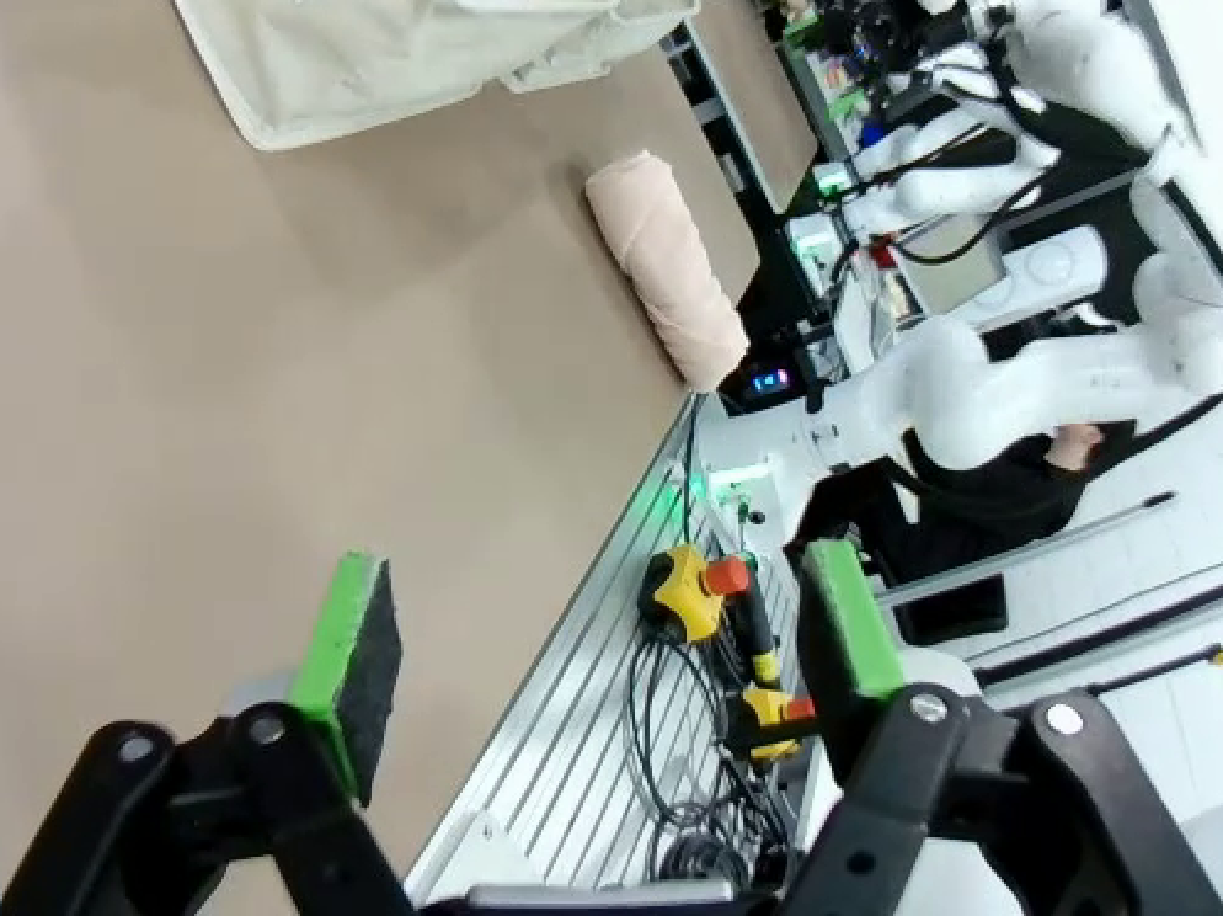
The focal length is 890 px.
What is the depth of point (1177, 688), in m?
2.465
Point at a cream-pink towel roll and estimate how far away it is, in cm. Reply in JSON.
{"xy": [633, 195], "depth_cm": 74.4}
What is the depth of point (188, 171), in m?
0.381
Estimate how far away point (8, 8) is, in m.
0.309
